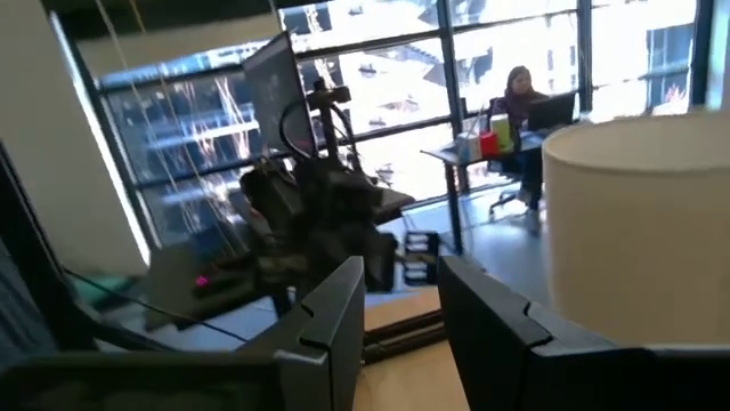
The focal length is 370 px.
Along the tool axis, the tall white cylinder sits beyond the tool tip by 112 mm.
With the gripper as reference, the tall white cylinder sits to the right.
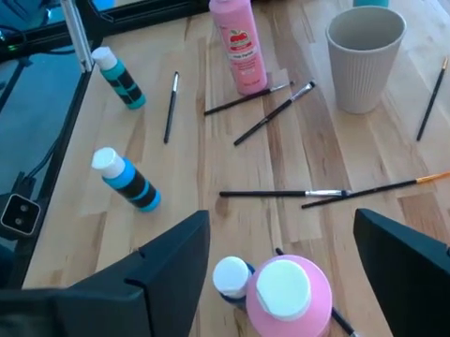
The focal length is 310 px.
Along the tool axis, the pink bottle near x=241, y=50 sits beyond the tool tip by 326 mm.
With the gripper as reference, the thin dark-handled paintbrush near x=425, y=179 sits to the right.
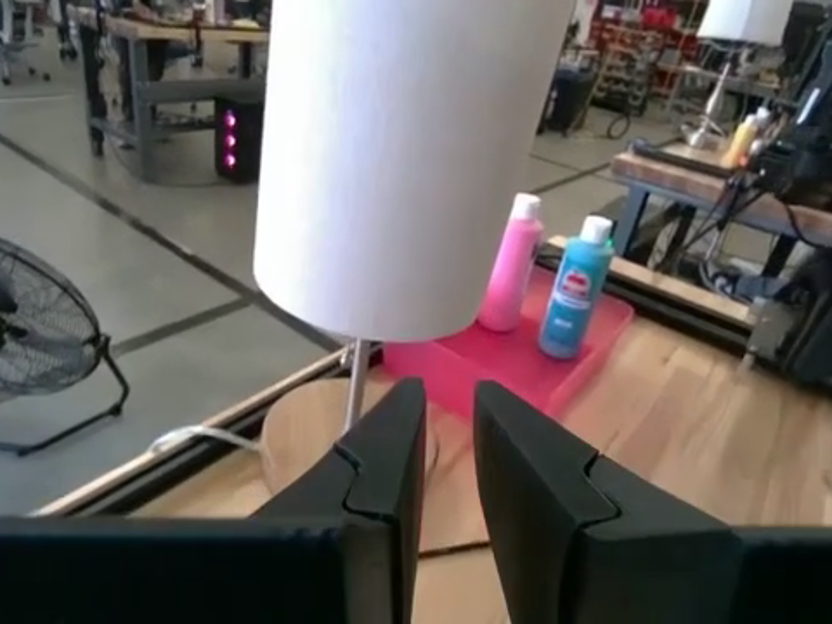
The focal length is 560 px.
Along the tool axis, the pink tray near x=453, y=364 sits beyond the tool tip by 376 mm.
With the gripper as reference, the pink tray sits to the right.
